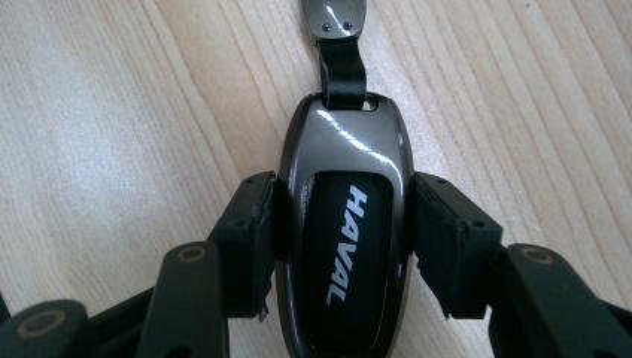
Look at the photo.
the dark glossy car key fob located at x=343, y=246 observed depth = 3 in
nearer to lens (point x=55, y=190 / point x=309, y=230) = point x=309, y=230
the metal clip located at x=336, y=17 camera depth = 4 in
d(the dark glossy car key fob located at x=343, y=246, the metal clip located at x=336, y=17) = 3 in
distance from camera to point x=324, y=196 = 3 in
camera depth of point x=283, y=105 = 4 in
